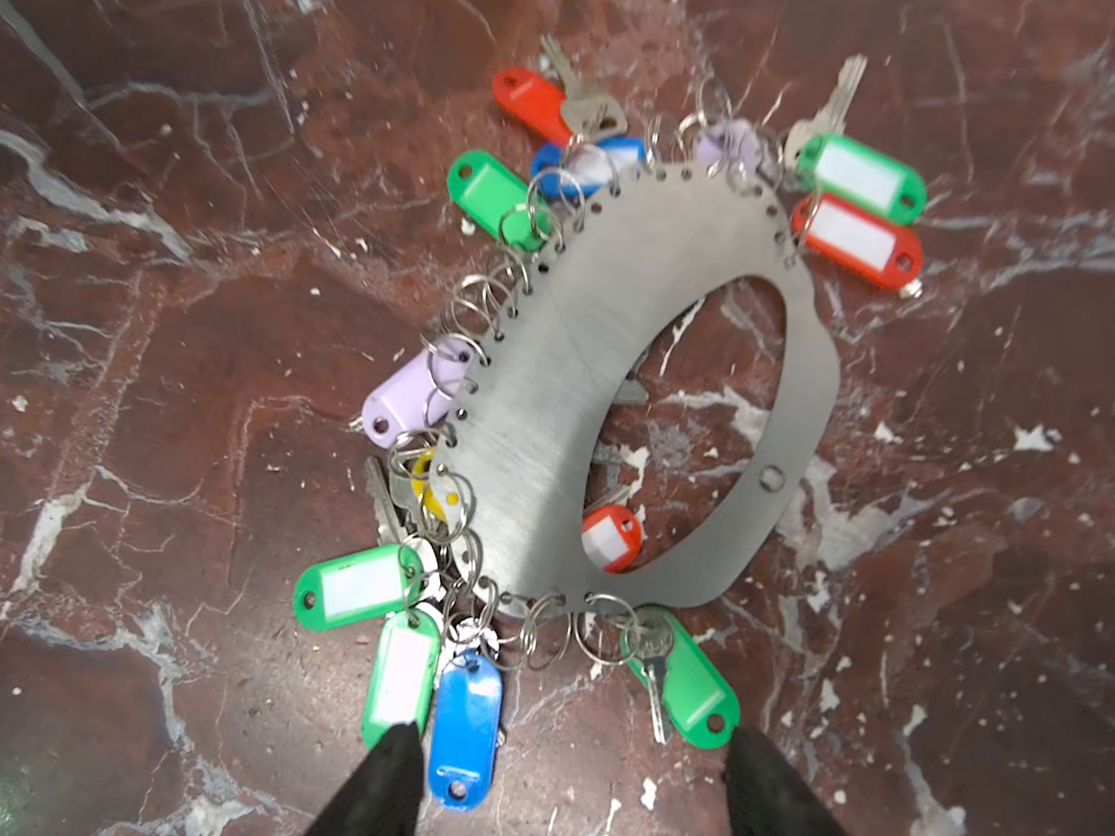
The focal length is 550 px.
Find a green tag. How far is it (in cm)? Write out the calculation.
Pixel: (842, 164)
Edges: (800, 153), (925, 201)
Size in pixels = sqrt((925 - 800)^2 + (201 - 153)^2) = 134 px
Actual size ≈ 4.9 cm
Depth = focal length * actual size / size in pixels = 550 * 4.9 / 134 = 20.1 cm
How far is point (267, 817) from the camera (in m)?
0.189
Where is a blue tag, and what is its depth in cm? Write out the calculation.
Pixel: (466, 732)
Edges: (433, 727), (498, 733)
Size in pixels = sqrt((498 - 433)^2 + (733 - 727)^2) = 65 px
Actual size ≈ 2.3 cm
Depth = focal length * actual size / size in pixels = 550 * 2.3 / 65 = 19.5 cm
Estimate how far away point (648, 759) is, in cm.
18.5
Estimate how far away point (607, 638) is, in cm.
19.2
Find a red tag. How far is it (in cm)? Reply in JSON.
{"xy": [530, 97], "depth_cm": 21.7}
